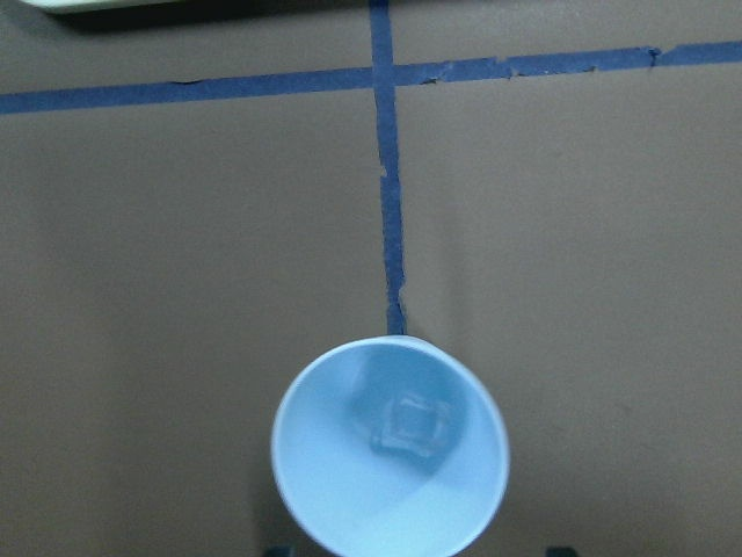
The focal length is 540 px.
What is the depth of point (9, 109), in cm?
26.0
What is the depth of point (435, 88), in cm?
25.2
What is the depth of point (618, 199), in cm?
25.2
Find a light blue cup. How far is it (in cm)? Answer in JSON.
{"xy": [390, 451], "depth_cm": 24.3}
